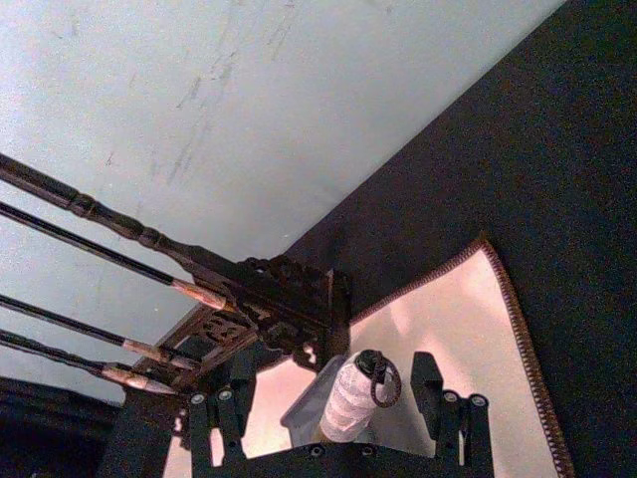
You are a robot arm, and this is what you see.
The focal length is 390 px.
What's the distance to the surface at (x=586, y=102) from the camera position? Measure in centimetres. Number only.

21.8

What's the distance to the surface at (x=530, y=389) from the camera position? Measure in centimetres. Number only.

17.4

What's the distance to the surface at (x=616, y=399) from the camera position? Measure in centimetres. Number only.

15.0

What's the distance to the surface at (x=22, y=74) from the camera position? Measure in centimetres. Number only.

33.5

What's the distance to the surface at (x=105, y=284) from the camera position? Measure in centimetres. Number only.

58.2

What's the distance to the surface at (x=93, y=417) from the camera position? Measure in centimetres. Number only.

94.8

